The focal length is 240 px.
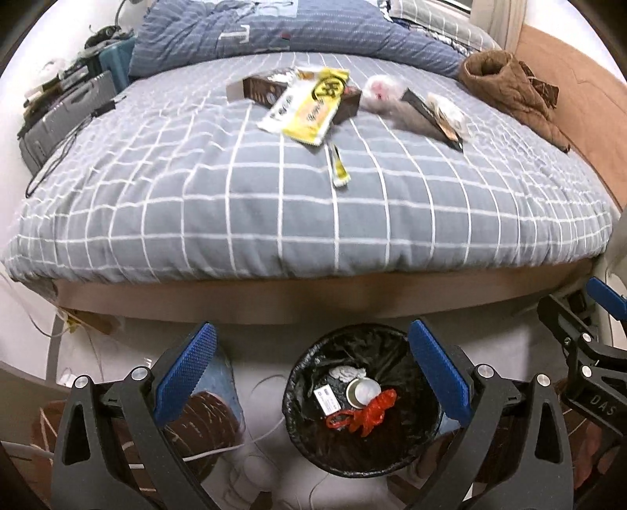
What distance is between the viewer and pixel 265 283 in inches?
10.77

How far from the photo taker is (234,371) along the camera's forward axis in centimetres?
58.7

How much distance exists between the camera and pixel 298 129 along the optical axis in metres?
0.242

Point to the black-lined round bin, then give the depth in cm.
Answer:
[302, 443], 29.8 cm

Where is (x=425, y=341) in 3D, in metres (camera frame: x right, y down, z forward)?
(0.050, 0.037, 0.093)

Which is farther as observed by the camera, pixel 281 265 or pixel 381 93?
pixel 381 93

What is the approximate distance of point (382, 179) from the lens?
0.723 feet

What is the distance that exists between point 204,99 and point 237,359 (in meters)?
0.631

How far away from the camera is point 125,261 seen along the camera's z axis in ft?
0.686

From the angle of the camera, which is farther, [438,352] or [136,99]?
[136,99]

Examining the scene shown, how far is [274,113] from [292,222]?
0.517ft

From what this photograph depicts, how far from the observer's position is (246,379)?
0.580m

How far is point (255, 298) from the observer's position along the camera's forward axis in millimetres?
312

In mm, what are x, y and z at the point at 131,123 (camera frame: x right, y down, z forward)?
(-346, -258, 312)

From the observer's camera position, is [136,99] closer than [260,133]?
No

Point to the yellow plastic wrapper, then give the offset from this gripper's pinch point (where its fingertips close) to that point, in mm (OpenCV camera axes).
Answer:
(310,108), offset (-1, -207, 111)

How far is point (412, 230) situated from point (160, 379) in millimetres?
222

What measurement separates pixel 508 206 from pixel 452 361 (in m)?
0.266

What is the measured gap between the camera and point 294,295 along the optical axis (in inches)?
12.14
